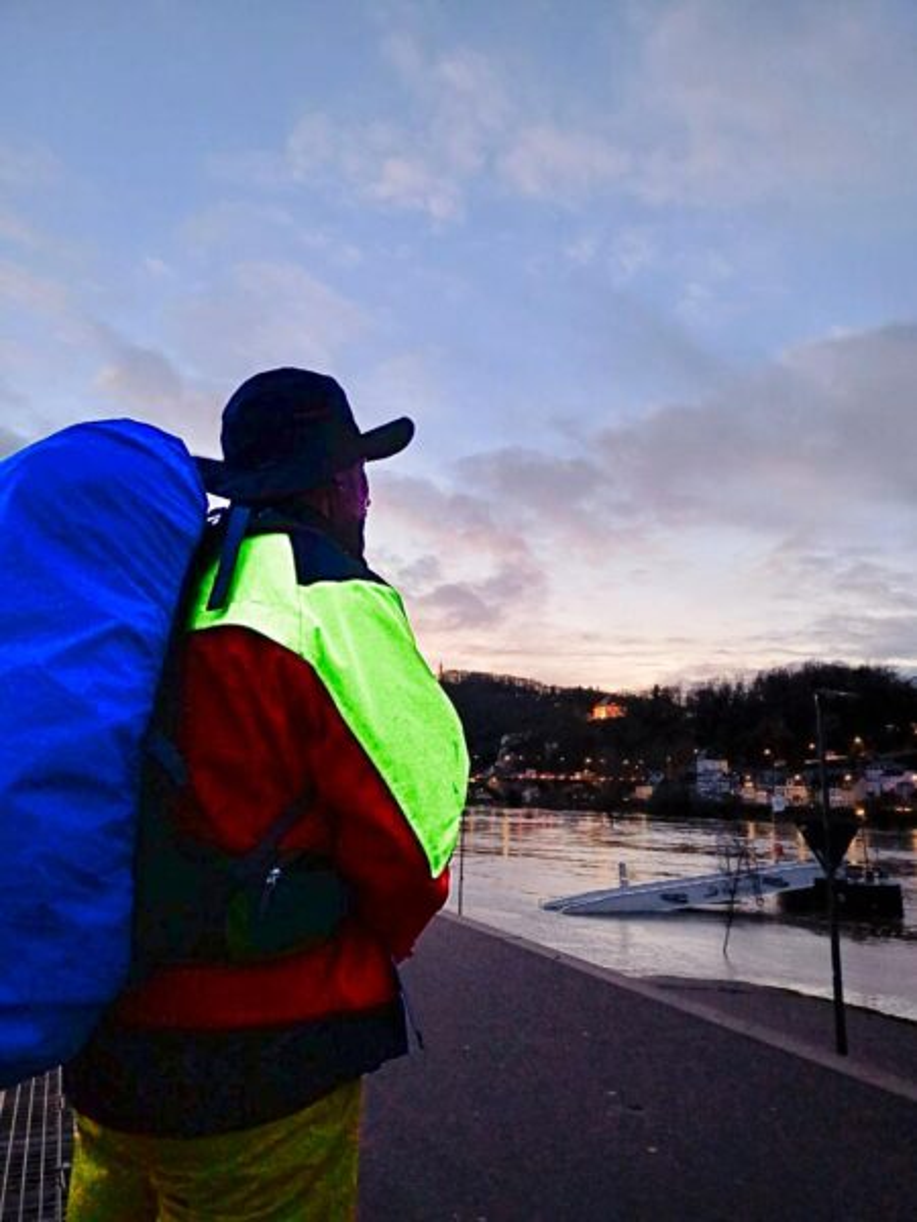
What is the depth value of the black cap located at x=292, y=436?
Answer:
roughly 1.91 metres
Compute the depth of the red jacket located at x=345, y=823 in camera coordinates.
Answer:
roughly 1.62 metres
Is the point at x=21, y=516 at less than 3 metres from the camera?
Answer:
yes
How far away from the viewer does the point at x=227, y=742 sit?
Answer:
roughly 1.59 metres
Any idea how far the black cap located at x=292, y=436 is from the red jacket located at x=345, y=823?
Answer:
roughly 0.66 metres
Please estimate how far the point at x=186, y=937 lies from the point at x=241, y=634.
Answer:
roughly 0.42 metres
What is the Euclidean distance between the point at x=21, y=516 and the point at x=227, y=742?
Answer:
roughly 0.40 metres
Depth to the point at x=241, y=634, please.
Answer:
roughly 1.59 metres
